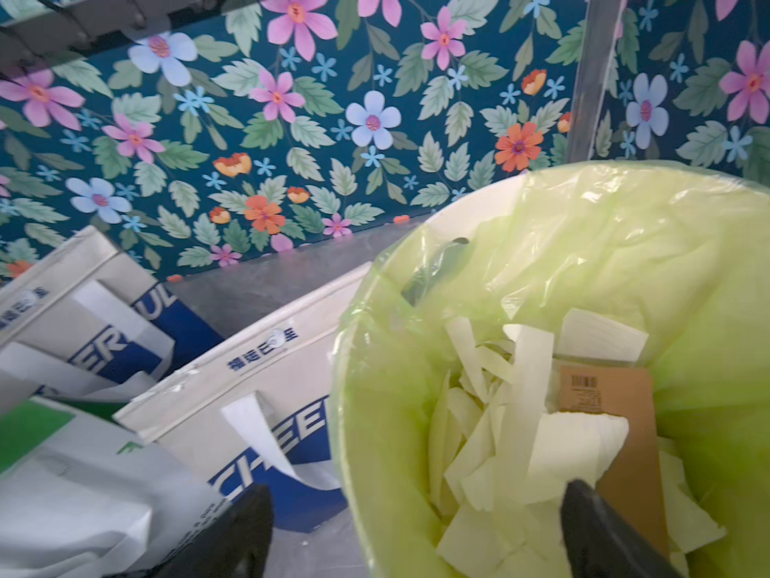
Would the yellow-green liner at pixel (x=701, y=278) survive a crop that discards the left half of the image?
yes
After a left-right mirror of this image, would the brown card at pixel (x=614, y=408) sit in the left or right half?
left
If I slice the image with a vertical cut through the gripper, which piece, right or left, would contain the yellow-green liner at pixel (x=701, y=278)?
right
